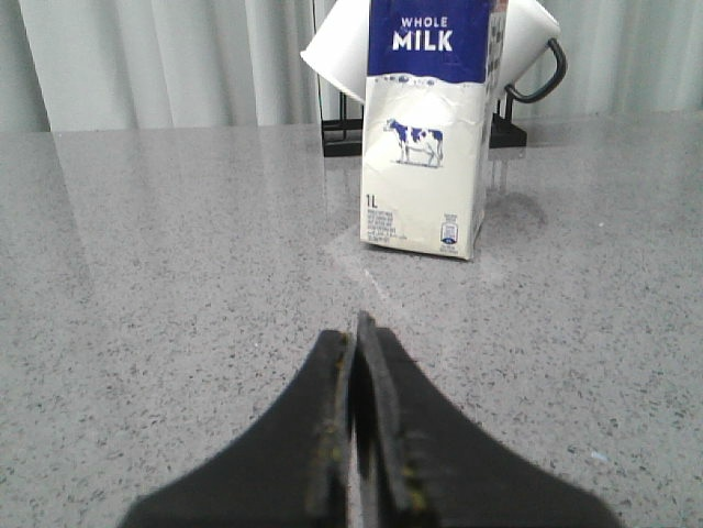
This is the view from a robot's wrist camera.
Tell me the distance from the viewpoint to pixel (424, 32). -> I'd say 11.8 in.
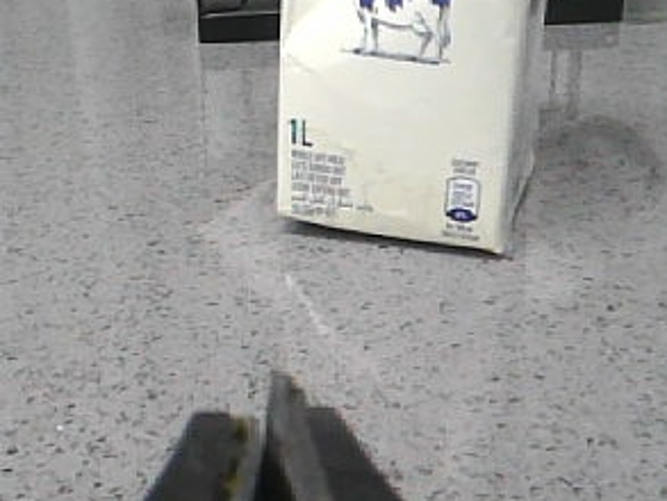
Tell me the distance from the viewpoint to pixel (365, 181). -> I'd say 13.6 in.
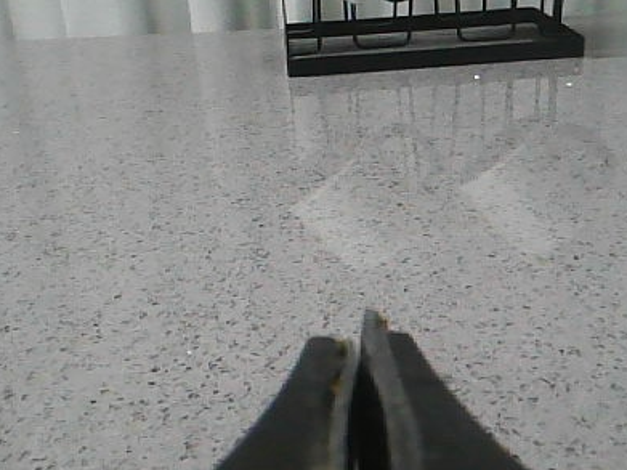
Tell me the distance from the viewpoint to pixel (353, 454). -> I'd say 4.0 in.
